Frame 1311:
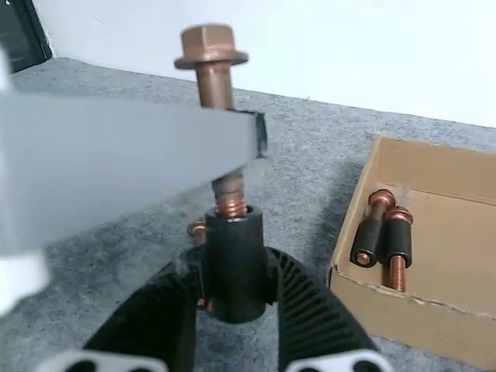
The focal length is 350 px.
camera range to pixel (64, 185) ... 6.0 centimetres
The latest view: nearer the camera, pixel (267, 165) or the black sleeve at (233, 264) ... The black sleeve at (233, 264)
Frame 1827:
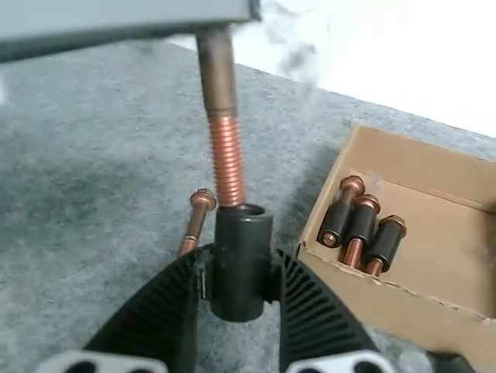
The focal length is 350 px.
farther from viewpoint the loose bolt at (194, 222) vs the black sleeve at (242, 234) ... The loose bolt
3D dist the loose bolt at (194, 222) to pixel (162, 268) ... 3.9 centimetres
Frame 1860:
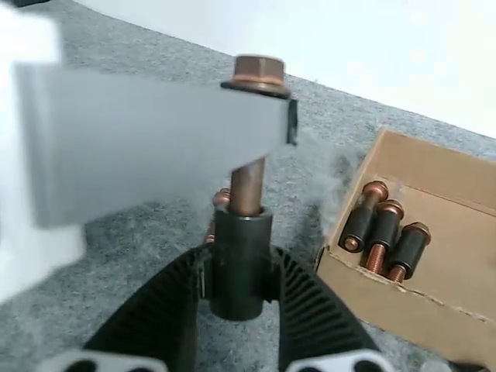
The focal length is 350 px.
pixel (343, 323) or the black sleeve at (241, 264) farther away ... The black sleeve at (241, 264)
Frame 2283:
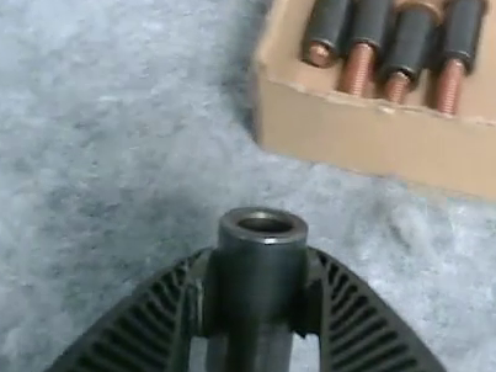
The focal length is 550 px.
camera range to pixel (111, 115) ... 24.2 centimetres
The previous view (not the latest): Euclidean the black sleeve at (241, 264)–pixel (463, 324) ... 13.8 centimetres
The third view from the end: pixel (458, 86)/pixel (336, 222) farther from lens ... Pixel (458, 86)
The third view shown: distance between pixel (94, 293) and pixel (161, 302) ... 14.4 centimetres
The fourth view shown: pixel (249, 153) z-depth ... 23.2 centimetres
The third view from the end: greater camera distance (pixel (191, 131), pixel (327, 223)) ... Pixel (191, 131)
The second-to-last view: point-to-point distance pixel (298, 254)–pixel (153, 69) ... 31.3 centimetres
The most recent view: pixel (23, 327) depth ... 19.8 centimetres
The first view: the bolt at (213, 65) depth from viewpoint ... 9.8 centimetres
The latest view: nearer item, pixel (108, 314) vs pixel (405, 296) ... Pixel (108, 314)
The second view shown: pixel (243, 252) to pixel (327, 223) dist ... 14.9 centimetres
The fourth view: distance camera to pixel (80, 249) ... 21.2 centimetres
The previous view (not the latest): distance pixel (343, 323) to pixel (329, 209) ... 21.0 centimetres
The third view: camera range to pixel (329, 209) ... 29.4 centimetres
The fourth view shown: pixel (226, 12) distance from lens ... 27.3 centimetres
